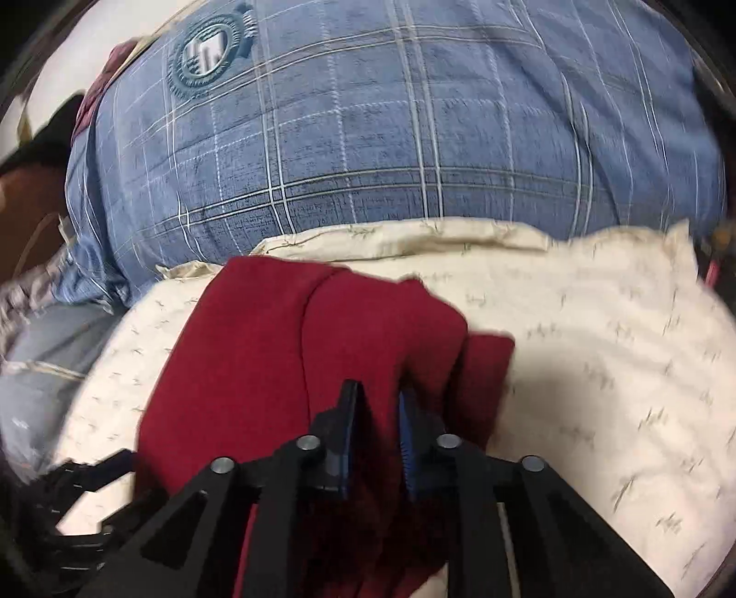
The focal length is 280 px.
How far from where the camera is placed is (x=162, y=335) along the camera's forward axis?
0.848ft

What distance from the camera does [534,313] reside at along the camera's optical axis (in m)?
0.173

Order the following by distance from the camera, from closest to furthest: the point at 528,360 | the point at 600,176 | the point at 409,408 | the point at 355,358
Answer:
the point at 409,408, the point at 355,358, the point at 528,360, the point at 600,176

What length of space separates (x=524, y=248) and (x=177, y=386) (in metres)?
0.296

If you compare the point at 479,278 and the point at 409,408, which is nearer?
the point at 409,408

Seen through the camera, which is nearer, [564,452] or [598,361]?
[564,452]

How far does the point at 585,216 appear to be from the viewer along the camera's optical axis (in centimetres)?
20.3

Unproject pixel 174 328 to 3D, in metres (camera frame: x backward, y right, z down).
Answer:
(-0.262, -0.225, 0.020)

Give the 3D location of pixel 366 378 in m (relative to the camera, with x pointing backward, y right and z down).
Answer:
(-0.117, -0.003, 0.028)

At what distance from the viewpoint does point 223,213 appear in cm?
28.2

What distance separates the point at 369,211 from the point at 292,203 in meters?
0.080

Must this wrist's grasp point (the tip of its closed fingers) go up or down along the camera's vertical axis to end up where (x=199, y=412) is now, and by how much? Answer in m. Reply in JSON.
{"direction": "down", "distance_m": 0.021}

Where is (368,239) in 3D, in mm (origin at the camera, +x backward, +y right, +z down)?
(-257, -4, -66)

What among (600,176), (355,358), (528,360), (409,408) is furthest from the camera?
(600,176)

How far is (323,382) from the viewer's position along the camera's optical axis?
124 mm

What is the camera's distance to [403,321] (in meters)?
0.134

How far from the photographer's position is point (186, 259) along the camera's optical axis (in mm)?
323

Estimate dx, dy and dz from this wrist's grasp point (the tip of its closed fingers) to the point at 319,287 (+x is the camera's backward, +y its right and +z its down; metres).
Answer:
(-0.039, -0.034, -0.051)

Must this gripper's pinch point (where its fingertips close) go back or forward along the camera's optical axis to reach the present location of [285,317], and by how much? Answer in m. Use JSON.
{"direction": "forward", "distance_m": 0.028}

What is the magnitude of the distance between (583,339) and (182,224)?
0.433m

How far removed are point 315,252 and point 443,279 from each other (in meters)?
0.124

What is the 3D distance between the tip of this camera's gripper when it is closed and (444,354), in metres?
0.037

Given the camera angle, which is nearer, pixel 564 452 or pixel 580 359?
pixel 564 452

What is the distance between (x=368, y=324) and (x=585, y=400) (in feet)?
0.428

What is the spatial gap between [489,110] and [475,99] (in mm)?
15

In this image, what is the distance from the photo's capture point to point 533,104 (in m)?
0.167

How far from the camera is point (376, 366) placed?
0.119 meters
